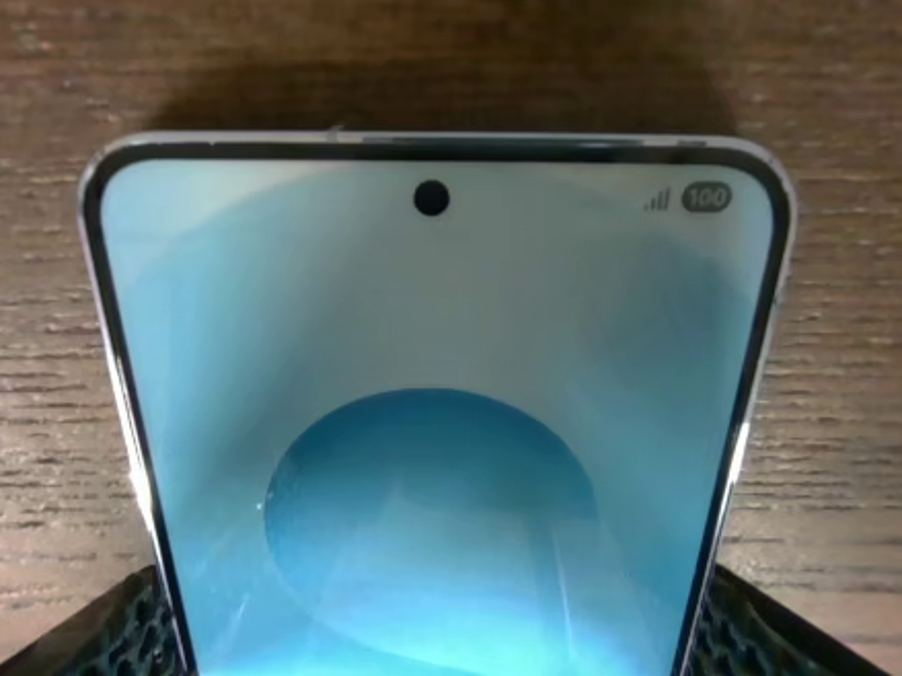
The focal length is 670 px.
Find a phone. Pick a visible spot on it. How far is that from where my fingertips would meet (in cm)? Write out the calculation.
Where the fingertips would meet: at (433, 600), depth ≈ 9.5 cm
Phone: at (434, 321), depth ≈ 6.3 cm
Ahead = object depth - fingertip depth = 6.3 - 9.5 = -3.2 cm
Right of the fingertips ≈ 0.0 cm
Down from the fingertips ≈ -3.8 cm
Straight-line distance = √(ahead² + right² + down²) = √((-3.2)² + 0.0² + (-3.8)²) = 5.0 cm
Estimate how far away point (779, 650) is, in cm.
7.2
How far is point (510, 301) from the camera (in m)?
0.06
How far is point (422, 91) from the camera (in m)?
0.07
